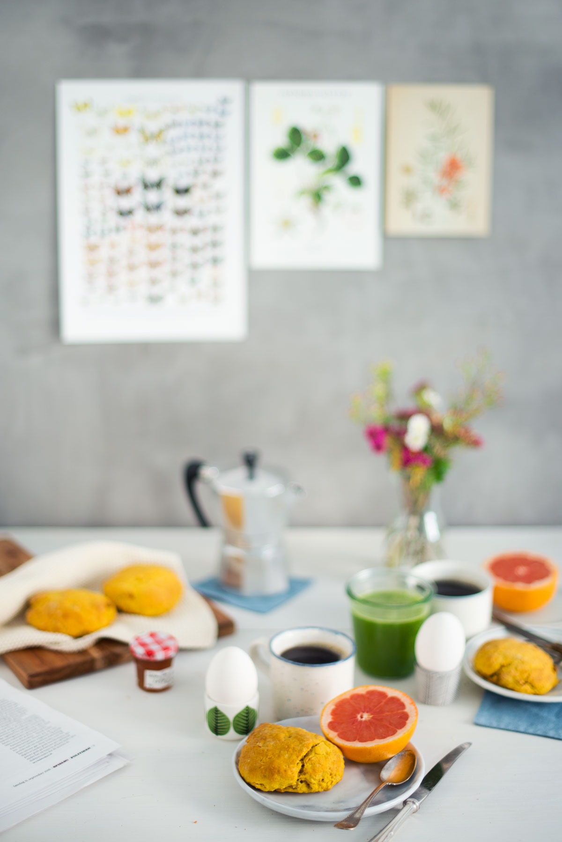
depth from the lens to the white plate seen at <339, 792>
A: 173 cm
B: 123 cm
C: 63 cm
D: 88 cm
D: 88 cm
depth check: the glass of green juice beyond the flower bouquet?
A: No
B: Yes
A: No
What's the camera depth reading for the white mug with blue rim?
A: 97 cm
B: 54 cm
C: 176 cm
A: 97 cm
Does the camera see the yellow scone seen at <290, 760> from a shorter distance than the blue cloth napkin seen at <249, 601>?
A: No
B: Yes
B: Yes
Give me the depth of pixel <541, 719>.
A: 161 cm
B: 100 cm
B: 100 cm
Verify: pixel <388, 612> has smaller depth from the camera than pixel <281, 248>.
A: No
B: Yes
B: Yes
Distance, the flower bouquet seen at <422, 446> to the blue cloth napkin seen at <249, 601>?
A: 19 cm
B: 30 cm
B: 30 cm
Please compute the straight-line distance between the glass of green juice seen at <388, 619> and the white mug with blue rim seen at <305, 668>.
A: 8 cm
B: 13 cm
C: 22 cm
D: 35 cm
B: 13 cm
